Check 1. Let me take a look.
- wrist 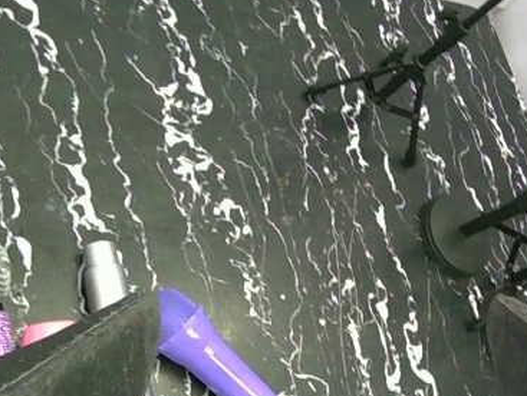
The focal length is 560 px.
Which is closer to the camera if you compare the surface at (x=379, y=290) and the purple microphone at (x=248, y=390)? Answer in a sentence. Looking at the surface at (x=379, y=290) and the purple microphone at (x=248, y=390), what sits nearer the lens is the purple microphone at (x=248, y=390).
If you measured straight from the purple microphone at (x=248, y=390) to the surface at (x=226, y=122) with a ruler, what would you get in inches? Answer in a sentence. The distance from the purple microphone at (x=248, y=390) to the surface at (x=226, y=122) is 10.8 in.
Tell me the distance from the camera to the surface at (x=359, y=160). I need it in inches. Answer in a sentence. The surface at (x=359, y=160) appears at a camera distance of 26.1 in.
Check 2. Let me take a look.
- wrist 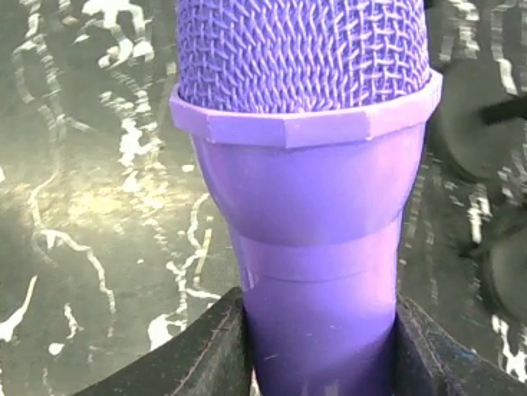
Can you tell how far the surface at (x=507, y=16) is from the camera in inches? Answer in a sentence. The z-distance from the camera to the surface at (x=507, y=16) is 21.2 in.
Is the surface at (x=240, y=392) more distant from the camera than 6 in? no
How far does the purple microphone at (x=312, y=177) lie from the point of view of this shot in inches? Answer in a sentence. The estimated depth of the purple microphone at (x=312, y=177) from the camera is 3.8 in.
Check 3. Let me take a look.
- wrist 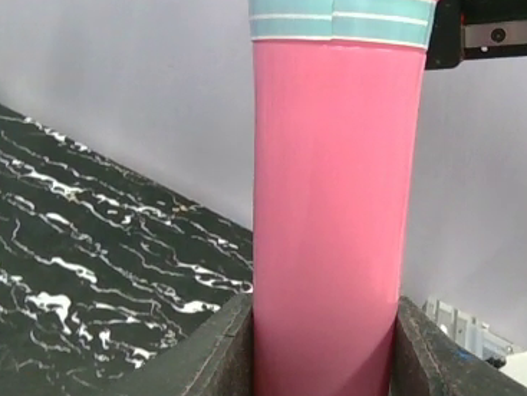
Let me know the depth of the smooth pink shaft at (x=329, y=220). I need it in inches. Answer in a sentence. The smooth pink shaft at (x=329, y=220) lies at roughly 4.2 in from the camera.
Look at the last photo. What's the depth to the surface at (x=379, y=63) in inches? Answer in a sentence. In camera coordinates, the surface at (x=379, y=63) has a depth of 4.0 in.
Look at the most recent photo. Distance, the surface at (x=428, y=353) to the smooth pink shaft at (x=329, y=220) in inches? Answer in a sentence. The distance separating the surface at (x=428, y=353) and the smooth pink shaft at (x=329, y=220) is roughly 1.2 in.
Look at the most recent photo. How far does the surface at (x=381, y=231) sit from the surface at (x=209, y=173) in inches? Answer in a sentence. Taking depth into account, the surface at (x=209, y=173) and the surface at (x=381, y=231) are 27.3 in apart.
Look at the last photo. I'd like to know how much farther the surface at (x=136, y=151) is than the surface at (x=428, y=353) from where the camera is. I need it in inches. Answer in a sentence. Relative to the surface at (x=428, y=353), the surface at (x=136, y=151) is further back by 28.6 in.
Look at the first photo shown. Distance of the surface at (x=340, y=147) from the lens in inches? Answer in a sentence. Looking through the camera, the surface at (x=340, y=147) is about 25.8 in away.
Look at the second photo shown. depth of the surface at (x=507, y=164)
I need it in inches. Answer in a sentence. The depth of the surface at (x=507, y=164) is 20.0 in.
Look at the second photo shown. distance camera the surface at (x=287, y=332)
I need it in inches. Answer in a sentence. The surface at (x=287, y=332) lies at roughly 4.6 in from the camera.
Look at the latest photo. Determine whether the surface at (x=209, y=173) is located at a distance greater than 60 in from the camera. no
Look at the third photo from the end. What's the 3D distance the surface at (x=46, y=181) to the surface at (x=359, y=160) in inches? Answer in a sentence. The Euclidean distance from the surface at (x=46, y=181) to the surface at (x=359, y=160) measures 13.4 in.
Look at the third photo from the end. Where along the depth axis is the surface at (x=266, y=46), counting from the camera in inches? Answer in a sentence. The surface at (x=266, y=46) has a depth from the camera of 26.1 in.
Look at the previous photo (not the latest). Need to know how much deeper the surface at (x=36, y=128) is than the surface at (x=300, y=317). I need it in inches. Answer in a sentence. The distance from the camera to the surface at (x=36, y=128) exceeds that to the surface at (x=300, y=317) by 8.0 in.
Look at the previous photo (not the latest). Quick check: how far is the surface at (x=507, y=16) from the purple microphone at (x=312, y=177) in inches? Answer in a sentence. Taking depth into account, the surface at (x=507, y=16) and the purple microphone at (x=312, y=177) are 20.8 in apart.
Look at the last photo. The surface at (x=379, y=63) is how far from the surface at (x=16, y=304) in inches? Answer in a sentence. The straight-line distance between the surface at (x=16, y=304) and the surface at (x=379, y=63) is 21.1 in.
